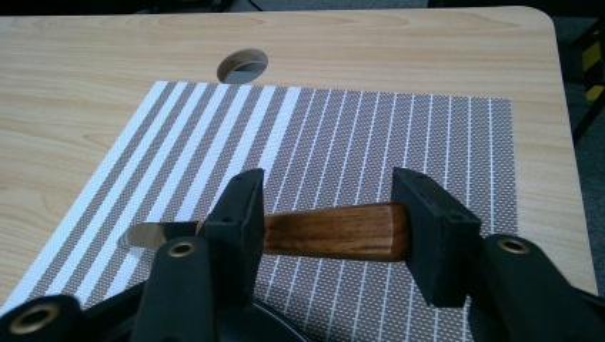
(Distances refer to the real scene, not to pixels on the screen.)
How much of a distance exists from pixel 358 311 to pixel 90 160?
247 mm

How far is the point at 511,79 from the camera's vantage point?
22.1 cm

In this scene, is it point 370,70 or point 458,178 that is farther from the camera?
point 370,70

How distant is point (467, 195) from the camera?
0.18 meters

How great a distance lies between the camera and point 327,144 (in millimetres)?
223

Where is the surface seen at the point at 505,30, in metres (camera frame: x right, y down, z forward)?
(0.163, -0.112, 0.246)

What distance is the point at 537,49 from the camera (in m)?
0.23

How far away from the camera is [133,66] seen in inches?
12.79

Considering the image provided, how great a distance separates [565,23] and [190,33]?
4.358 ft

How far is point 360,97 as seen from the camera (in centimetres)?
24.0

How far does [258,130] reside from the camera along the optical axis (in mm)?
243

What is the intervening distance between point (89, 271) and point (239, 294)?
0.19m

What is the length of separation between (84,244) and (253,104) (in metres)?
0.16

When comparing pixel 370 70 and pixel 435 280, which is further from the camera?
pixel 370 70

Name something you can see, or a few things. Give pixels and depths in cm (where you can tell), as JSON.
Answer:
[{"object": "blade", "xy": [153, 235]}, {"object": "wooden handle", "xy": [343, 231], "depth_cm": 9.4}]

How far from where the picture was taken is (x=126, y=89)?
30.5 centimetres

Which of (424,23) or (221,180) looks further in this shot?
(424,23)

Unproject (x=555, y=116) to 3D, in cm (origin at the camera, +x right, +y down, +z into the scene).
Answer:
(16.4, -3.5, 19.9)
